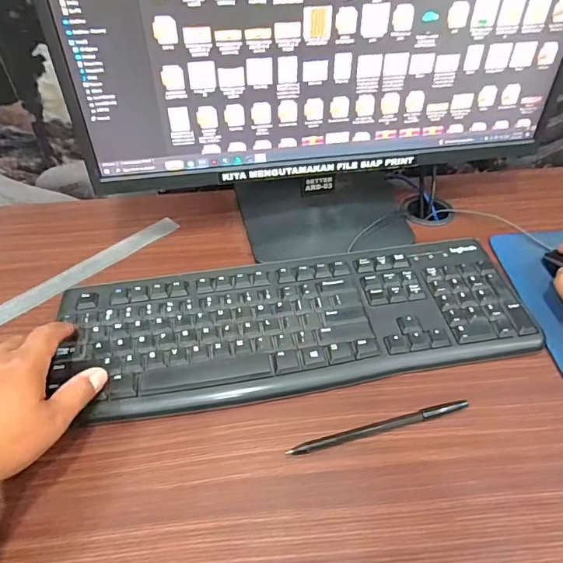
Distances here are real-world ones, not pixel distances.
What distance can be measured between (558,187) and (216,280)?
0.52 metres

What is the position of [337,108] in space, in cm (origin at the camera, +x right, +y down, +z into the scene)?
(5.7, -17.5, 46.4)

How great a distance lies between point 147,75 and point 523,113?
15.55 inches

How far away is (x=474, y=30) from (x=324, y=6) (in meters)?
0.15

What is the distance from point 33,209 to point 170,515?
1.547 ft

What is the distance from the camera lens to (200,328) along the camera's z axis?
0.42 metres

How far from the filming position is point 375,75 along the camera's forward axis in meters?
0.45

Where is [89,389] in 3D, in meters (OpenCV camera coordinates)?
(-0.147, 0.083, 0.351)

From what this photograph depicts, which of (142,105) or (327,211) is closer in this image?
(142,105)

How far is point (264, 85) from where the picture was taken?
43.6 cm

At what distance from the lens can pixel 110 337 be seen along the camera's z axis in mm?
414

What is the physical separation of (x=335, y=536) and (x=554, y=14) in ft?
1.64

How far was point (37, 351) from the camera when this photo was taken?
0.34 m

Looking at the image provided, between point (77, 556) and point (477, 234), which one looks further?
point (477, 234)

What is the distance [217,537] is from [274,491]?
0.05 meters

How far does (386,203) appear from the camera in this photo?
0.58m

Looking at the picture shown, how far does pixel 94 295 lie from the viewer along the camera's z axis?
453 mm

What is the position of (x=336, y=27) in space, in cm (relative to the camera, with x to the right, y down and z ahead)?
(4.9, -22.9, 41.2)

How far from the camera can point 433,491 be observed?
32.8 centimetres

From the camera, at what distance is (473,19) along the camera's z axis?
0.43 m

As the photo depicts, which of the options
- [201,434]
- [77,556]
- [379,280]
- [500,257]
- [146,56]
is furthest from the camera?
[500,257]

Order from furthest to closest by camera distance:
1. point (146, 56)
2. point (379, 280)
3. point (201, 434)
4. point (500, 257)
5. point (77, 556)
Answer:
point (500, 257) > point (379, 280) > point (146, 56) > point (201, 434) > point (77, 556)
